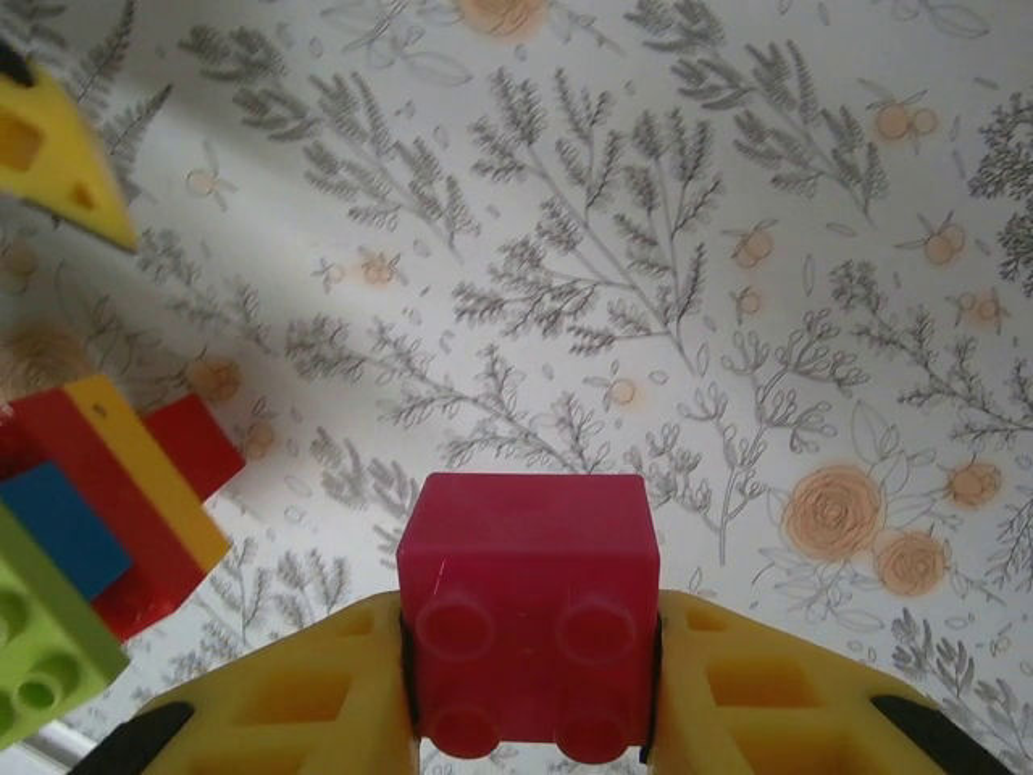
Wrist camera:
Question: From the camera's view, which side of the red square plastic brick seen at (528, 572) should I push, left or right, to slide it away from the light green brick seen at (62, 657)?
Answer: left

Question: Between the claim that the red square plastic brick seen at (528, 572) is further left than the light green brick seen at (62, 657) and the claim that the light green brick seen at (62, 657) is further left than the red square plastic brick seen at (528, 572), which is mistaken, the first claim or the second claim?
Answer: the first claim

